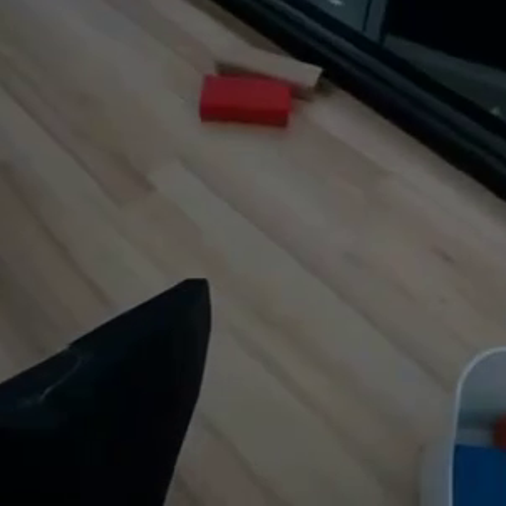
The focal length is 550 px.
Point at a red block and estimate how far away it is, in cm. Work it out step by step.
Location: (238, 98)
Edges: (202, 96), (290, 104)
Size in pixels = sqrt((290 - 202)**2 + (104 - 96)**2) = 88 px
True size ~ 6.0 cm
Depth = focal length * true size / size in pixels = 550 * 6.0 / 88 = 37.5 cm
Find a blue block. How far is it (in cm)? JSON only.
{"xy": [485, 466], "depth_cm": 22.6}
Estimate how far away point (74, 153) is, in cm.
34.8
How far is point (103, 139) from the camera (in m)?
0.357
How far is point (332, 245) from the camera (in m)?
0.325
